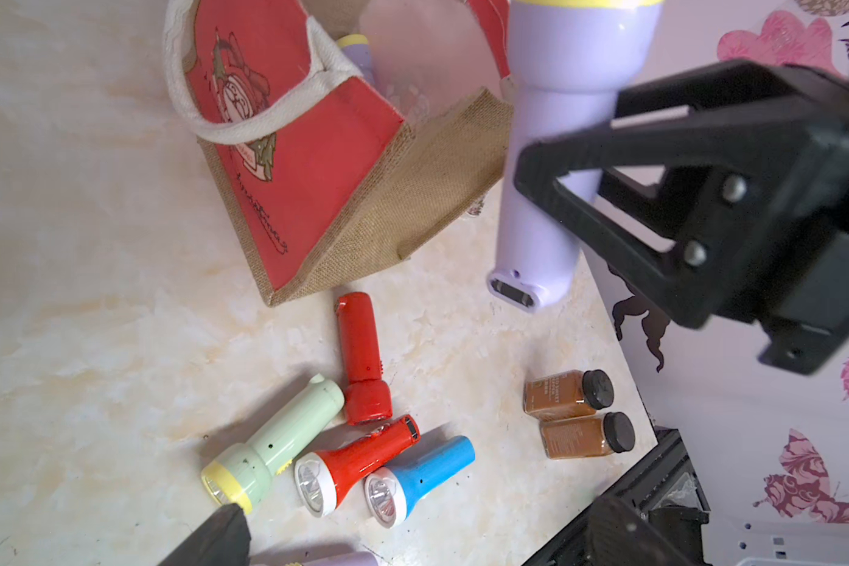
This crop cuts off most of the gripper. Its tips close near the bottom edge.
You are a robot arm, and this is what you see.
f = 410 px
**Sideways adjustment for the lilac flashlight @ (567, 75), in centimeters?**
Right 4.8 cm.

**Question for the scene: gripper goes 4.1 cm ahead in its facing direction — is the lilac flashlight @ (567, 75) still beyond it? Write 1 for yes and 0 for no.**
1

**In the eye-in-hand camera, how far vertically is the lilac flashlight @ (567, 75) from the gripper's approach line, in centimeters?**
Up 8.9 cm.

